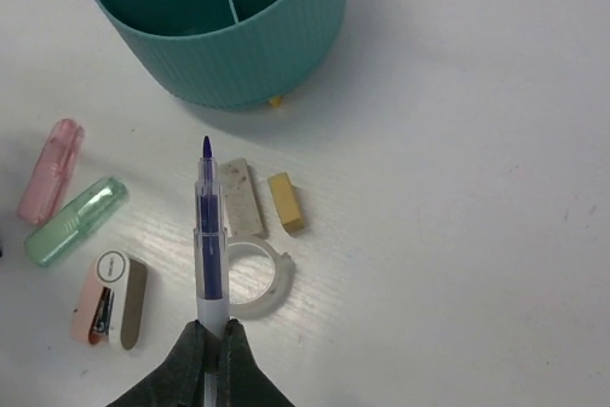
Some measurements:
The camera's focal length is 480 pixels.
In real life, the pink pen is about 84 millimeters long.
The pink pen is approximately 27 millimeters in width.
